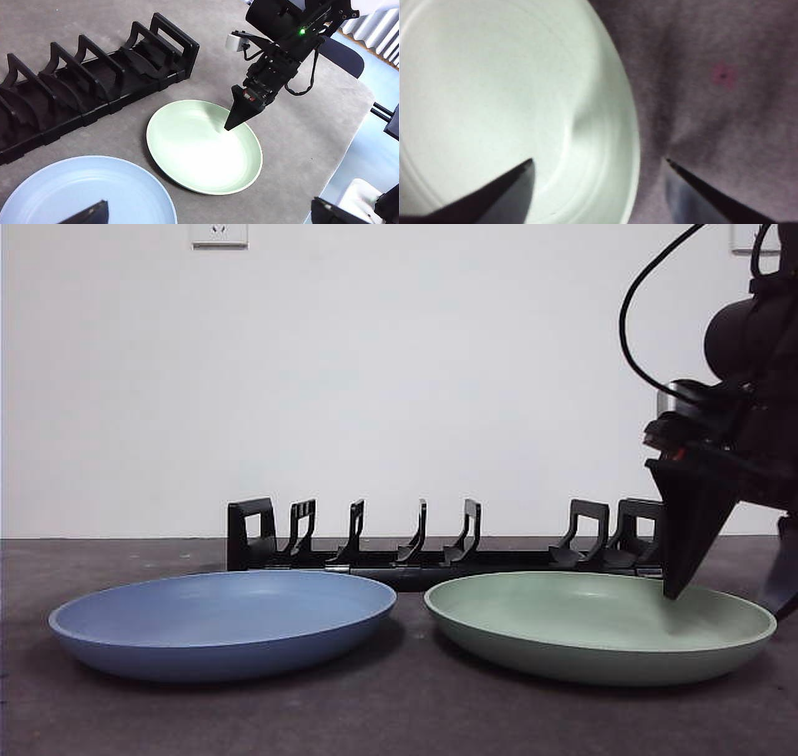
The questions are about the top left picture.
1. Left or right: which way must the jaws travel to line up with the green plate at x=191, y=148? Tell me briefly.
It's left for the green plate at x=191, y=148.
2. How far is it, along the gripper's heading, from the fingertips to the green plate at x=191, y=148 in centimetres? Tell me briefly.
36.3 centimetres.
